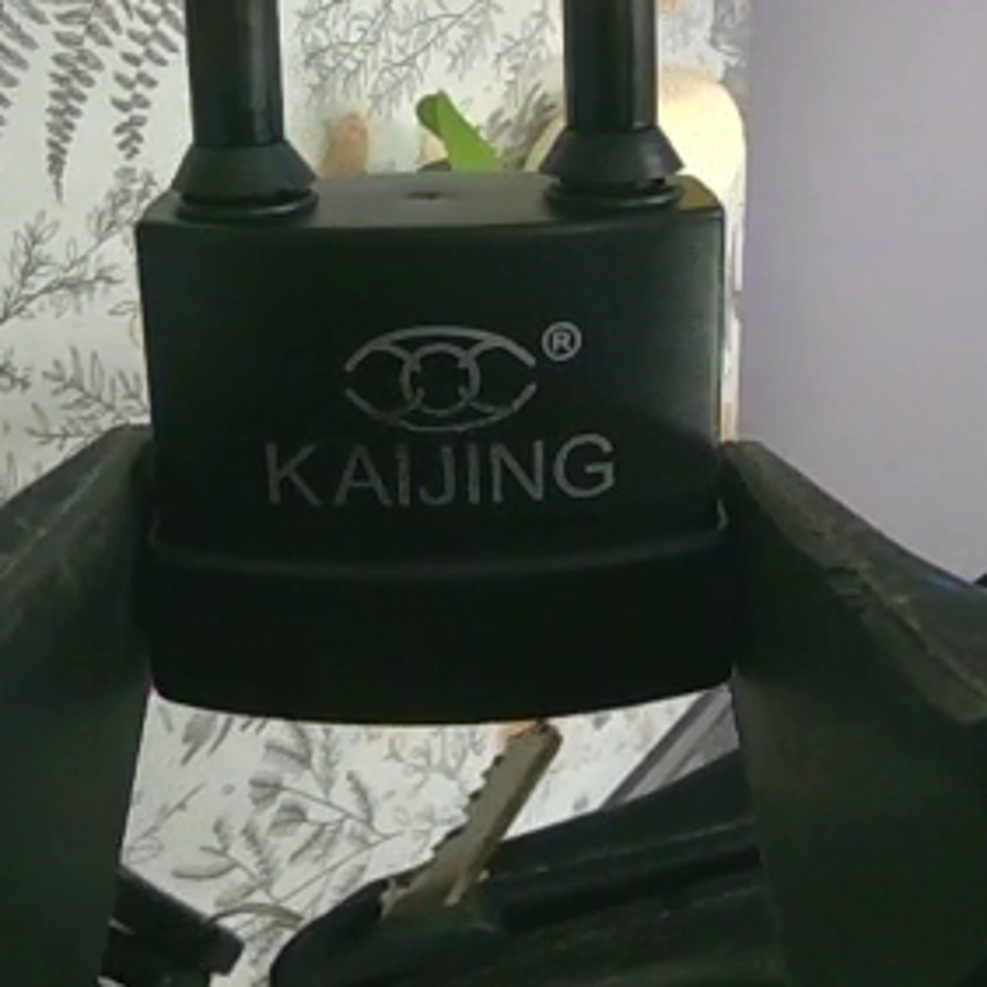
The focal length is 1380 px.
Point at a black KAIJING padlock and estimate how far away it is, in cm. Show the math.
Pixel: (435, 386)
Endpoints: (141, 226), (722, 221)
Size in the image = sqrt((722 - 141)^2 + (226 - 221)^2) = 581 px
Real size ≈ 5.0 cm
Depth = focal length * real size / size in the image = 1380 * 5.0 / 581 = 11.9 cm
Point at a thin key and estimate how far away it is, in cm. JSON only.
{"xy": [460, 859], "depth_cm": 15.8}
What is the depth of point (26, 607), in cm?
10.1
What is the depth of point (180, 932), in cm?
16.6
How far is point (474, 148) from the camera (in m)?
0.354
